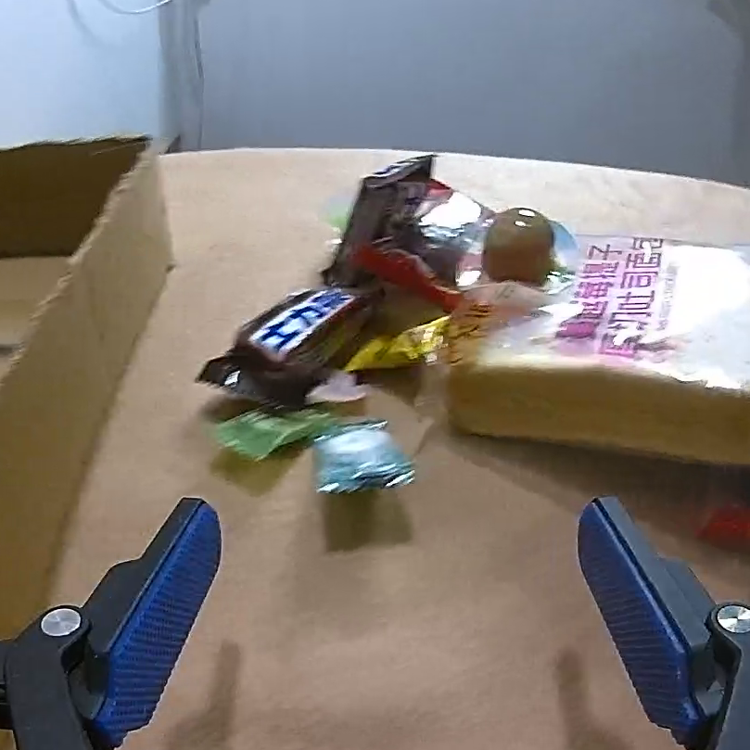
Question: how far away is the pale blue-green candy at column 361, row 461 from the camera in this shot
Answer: 16.0 cm

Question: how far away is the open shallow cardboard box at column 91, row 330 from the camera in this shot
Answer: 17.0 cm

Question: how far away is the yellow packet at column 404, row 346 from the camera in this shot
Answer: 21.5 cm

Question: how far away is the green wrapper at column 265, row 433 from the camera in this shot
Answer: 18.0 cm

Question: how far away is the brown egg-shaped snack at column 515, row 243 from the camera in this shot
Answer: 18.8 cm

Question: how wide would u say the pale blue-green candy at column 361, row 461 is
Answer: 2.6 cm

